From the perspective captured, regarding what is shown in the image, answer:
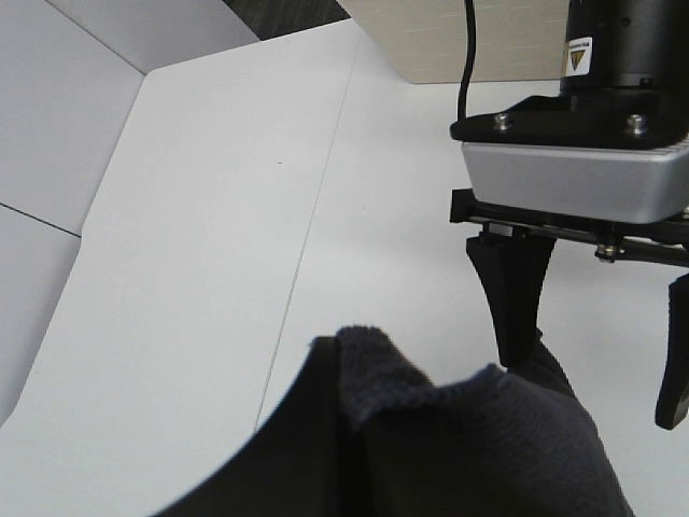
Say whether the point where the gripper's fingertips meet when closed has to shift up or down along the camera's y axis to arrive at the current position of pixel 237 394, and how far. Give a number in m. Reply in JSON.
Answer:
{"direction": "down", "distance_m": 0.187}

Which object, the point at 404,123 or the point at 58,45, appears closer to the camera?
the point at 404,123

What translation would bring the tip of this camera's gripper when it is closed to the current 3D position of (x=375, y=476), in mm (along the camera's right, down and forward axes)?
(4, -1, -52)

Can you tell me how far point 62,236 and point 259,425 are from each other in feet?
2.156

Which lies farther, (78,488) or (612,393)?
(78,488)

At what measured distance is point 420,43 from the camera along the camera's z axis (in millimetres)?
652

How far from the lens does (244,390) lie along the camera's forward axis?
72.6 cm

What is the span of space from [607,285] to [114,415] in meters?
0.742

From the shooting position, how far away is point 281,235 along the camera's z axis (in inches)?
31.50

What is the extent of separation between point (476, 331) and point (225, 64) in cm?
76.8

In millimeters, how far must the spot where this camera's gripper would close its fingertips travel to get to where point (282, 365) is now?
607

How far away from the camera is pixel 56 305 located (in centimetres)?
108.0

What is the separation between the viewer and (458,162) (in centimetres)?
67.5

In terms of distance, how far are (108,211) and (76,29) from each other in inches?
15.09

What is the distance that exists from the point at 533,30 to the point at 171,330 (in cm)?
66.8

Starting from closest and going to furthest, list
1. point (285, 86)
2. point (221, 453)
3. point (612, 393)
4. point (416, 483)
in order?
1. point (416, 483)
2. point (612, 393)
3. point (221, 453)
4. point (285, 86)

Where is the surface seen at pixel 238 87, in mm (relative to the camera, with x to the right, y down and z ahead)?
(-198, -279, 1012)

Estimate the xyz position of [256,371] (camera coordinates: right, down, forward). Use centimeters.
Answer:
(-11.7, 18.6, 72.7)

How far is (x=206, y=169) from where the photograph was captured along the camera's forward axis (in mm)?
972

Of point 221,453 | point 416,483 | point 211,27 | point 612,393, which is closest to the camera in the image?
point 416,483

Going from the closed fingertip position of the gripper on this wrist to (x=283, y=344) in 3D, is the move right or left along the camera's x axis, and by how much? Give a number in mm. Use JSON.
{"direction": "left", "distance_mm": 80}

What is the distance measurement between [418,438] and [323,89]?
0.841 meters

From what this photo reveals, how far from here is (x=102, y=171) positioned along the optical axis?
1.158m

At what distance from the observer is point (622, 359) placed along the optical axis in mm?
495

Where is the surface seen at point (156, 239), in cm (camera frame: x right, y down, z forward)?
(-33.9, 0.8, 97.4)

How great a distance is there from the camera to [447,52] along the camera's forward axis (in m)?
0.653

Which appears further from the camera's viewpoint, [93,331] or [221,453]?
[93,331]
